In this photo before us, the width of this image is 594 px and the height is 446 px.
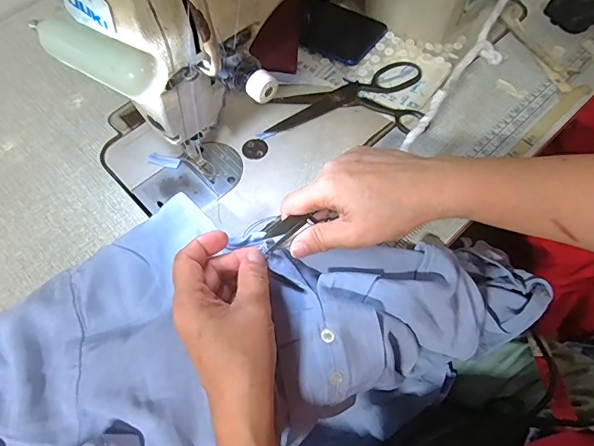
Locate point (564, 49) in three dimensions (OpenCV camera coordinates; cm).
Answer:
(29.5, -19.1, 47.9)

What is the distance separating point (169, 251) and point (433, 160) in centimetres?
21.8

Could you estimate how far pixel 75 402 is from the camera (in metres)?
0.31

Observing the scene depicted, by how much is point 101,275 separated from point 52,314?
4.4 cm

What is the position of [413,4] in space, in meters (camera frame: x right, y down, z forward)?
(0.119, -0.223, 0.443)

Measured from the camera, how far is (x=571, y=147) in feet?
1.93

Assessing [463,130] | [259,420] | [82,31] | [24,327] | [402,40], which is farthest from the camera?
[402,40]

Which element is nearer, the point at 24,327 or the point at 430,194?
the point at 430,194

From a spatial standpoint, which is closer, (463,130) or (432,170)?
(432,170)

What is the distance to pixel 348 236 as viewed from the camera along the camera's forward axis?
30.4 cm

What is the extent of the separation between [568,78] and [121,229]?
47.0 centimetres

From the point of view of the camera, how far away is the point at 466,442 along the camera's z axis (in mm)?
377

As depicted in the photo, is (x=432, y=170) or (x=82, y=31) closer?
(x=82, y=31)

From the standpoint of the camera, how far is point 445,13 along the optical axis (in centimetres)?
44.7

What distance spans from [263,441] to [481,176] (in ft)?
0.72

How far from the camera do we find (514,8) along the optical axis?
0.50 m

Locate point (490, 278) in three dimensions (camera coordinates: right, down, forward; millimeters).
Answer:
(217, 62, 486)

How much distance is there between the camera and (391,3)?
1.482 feet

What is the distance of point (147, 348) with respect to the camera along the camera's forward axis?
0.32 meters

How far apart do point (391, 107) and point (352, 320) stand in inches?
9.12

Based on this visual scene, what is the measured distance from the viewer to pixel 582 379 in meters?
0.46

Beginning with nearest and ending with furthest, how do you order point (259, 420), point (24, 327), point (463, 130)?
point (259, 420) < point (24, 327) < point (463, 130)

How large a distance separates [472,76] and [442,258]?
0.735 feet
